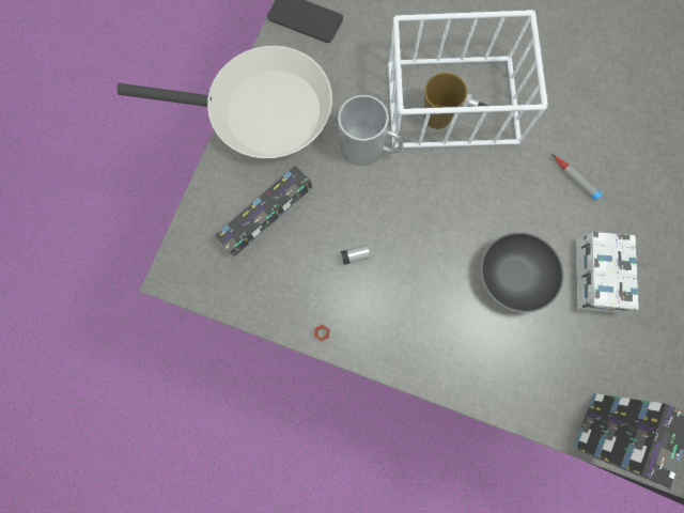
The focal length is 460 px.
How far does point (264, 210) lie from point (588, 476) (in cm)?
151.6

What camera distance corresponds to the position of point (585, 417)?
77.3cm

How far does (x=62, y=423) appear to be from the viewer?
1.68m

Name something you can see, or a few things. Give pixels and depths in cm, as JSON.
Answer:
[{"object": "battery", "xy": [355, 254], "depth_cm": 82.2}, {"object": "pan", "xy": [260, 100], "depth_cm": 92.0}, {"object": "mug", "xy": [364, 124], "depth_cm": 89.5}, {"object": "box", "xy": [634, 436], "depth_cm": 63.0}]

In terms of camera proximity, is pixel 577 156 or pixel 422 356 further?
pixel 577 156

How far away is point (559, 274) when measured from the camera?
796 mm

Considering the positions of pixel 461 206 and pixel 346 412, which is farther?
pixel 346 412

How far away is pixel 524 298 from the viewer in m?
0.81

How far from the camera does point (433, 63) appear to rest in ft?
3.04

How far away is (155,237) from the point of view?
1.83 metres

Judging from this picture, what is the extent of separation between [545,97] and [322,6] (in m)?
0.50

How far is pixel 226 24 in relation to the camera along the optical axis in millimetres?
2039

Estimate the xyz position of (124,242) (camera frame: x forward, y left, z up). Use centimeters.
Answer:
(182.7, 87.1, 5.8)

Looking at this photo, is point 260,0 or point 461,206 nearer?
point 461,206

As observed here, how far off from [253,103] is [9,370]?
5.055 ft

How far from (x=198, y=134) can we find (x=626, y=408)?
1.78 meters

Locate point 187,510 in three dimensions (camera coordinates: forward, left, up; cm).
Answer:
(160.3, 54.3, -89.2)

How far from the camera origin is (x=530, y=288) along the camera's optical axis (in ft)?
2.70
